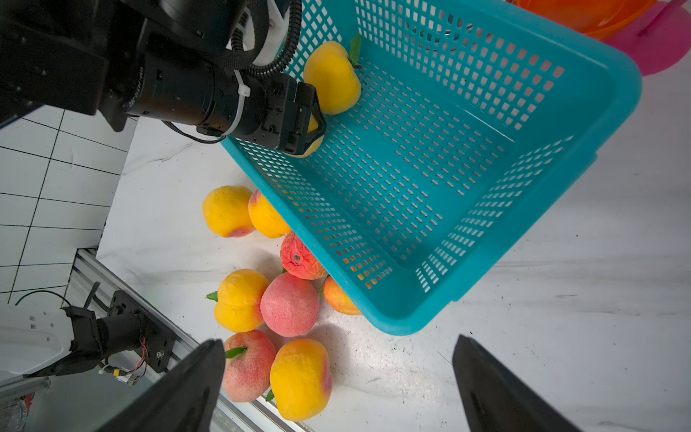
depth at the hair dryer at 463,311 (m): Not visible
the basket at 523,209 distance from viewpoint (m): 0.180
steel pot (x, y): Steel pot not found
